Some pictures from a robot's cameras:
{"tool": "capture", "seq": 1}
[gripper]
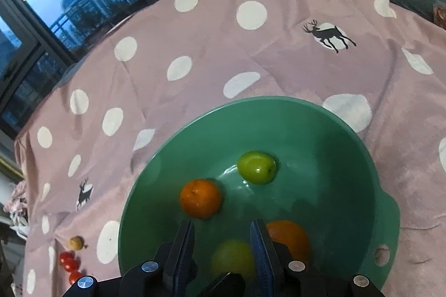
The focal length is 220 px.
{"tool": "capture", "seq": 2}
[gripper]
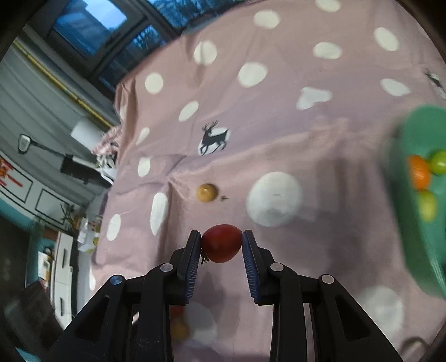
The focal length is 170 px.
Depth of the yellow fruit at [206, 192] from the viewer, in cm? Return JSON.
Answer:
{"estimate_cm": 23.7}
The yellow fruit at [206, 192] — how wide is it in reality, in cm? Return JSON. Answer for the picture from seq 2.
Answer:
{"estimate_cm": 3.2}
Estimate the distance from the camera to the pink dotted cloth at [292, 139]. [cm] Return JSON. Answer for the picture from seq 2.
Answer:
{"estimate_cm": 19.1}
